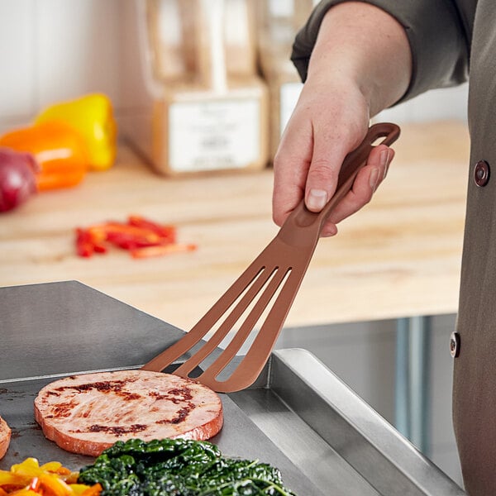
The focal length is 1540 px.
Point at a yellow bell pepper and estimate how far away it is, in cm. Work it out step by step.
Pixel: (88, 126)
Edges: (65, 102), (115, 157)
Size in pixels = sqrt((115 - 65)**2 + (157 - 102)**2) = 74 px
Real size ~ 10.0 cm
Distance from the camera = focal length * real size / size in pixels = 1540 * 10.0 / 74 = 208.1 cm
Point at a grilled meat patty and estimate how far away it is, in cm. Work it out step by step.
Pixel: (126, 410)
Edges: (35, 412), (221, 407)
Size in pixels = sqrt((221 - 35)**2 + (412 - 407)**2) = 186 px
Real size ~ 13.3 cm
Distance from the camera = focal length * real size / size in pixels = 1540 * 13.3 / 186 = 110.1 cm
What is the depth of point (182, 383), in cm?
113.3
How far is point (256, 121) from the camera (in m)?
2.02
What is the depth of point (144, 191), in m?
1.96
